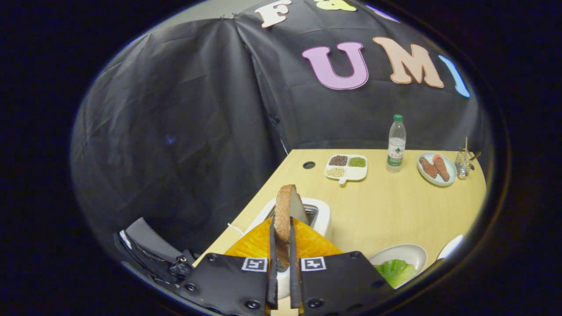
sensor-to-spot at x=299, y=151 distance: 78 cm
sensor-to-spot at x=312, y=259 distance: 7 cm
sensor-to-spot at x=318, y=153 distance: 70 cm
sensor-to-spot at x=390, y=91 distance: 47 cm
